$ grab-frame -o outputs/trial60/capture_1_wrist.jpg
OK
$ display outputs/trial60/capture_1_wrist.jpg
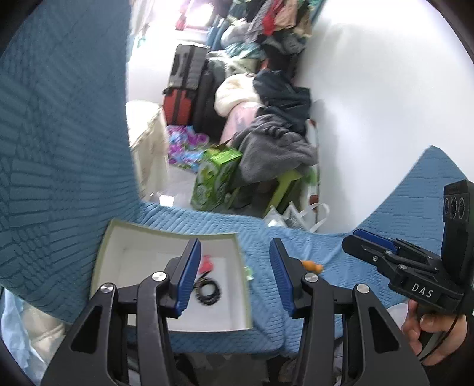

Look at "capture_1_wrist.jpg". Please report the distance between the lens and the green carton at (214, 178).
841mm.
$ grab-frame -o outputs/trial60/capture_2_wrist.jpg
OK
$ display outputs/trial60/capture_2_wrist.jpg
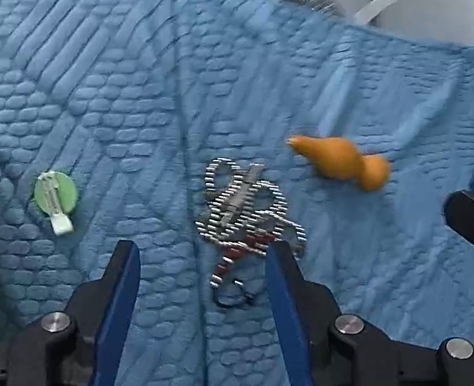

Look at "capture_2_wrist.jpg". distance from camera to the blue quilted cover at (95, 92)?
216mm.
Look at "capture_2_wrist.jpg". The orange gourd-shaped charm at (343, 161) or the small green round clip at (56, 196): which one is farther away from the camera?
The orange gourd-shaped charm.
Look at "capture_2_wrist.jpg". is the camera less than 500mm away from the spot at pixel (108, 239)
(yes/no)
Yes.
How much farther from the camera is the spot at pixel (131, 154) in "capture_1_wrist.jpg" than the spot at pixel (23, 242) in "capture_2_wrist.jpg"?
141mm.
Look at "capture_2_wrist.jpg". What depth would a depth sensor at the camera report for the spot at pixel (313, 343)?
79mm.
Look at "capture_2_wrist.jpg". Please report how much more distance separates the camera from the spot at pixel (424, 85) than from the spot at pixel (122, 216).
132mm.
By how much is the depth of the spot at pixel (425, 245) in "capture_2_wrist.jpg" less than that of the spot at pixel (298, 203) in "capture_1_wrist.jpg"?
641mm.
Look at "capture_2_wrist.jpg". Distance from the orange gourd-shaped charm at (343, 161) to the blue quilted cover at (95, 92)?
167mm.
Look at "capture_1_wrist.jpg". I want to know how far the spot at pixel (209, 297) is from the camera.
324mm.
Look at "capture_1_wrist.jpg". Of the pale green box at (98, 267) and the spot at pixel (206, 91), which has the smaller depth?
The pale green box at (98, 267).
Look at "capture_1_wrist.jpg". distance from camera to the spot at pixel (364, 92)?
615mm.
